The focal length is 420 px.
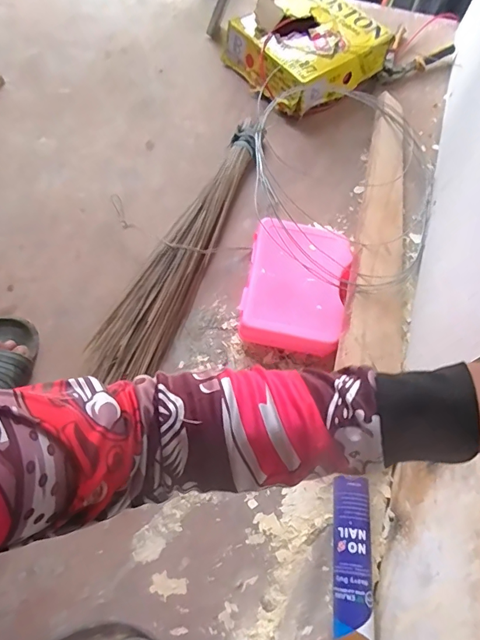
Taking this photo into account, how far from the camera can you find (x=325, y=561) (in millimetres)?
548

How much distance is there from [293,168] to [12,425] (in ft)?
2.562

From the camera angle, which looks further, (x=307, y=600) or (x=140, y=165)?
(x=140, y=165)

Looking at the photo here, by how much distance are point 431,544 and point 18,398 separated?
1.433 feet

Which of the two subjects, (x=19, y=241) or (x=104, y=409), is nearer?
(x=104, y=409)

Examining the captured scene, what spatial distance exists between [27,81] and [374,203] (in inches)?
30.85

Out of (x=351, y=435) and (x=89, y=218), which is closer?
(x=351, y=435)

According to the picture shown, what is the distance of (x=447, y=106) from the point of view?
950mm

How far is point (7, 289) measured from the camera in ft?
2.282

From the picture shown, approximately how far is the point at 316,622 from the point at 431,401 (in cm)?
44.5

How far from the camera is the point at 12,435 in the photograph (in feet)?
0.708

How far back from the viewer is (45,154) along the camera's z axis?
0.854 m

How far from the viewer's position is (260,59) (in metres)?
0.928

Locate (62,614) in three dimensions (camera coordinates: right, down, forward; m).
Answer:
(-0.226, 0.376, 0.508)

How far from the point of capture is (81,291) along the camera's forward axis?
0.688 m

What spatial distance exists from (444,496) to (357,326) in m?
0.268

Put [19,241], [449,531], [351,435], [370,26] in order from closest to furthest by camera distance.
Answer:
1. [351,435]
2. [449,531]
3. [19,241]
4. [370,26]

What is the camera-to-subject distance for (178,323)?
0.679 meters

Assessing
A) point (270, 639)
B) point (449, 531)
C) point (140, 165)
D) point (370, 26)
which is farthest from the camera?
point (370, 26)

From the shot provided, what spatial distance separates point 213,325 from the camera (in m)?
0.695

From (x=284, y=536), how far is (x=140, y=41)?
1.156 meters

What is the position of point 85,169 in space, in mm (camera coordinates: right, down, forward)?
(-305, -296, 833)

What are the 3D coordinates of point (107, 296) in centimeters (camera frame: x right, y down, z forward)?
(-21.7, -3.8, 67.9)
